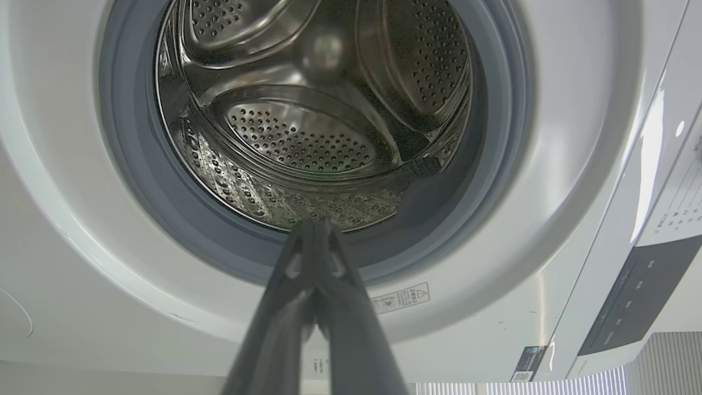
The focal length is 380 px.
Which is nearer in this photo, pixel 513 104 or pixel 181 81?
pixel 513 104

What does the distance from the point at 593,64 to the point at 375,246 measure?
0.244m

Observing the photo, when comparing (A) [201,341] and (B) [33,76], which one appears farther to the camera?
(A) [201,341]

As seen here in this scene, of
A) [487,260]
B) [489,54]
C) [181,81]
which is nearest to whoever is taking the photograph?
[489,54]

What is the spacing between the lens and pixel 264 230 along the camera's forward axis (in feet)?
1.429

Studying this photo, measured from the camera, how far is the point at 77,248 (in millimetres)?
348

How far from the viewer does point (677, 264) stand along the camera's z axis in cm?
37.7

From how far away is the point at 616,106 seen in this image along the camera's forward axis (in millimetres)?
285

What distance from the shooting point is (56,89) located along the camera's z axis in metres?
0.289

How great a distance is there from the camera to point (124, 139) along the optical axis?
0.312 metres

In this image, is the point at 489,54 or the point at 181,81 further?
the point at 181,81

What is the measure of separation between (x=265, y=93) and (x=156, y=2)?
0.419 meters

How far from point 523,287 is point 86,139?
16.68 inches

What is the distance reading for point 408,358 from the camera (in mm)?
424

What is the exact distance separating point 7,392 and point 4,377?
2.6cm

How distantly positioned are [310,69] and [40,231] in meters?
0.471

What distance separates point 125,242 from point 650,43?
0.470 m

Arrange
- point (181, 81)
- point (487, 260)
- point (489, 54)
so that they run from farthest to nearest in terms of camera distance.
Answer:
point (181, 81), point (487, 260), point (489, 54)

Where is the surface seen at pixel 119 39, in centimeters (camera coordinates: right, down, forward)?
(-17.5, -12.0, 27.1)

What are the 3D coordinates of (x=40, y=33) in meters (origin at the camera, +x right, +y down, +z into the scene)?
(-0.237, -0.126, 0.267)

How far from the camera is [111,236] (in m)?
0.363

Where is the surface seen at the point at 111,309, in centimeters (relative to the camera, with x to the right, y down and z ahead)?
(-26.4, 12.4, 39.1)

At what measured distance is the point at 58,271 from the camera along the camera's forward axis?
1.192 ft
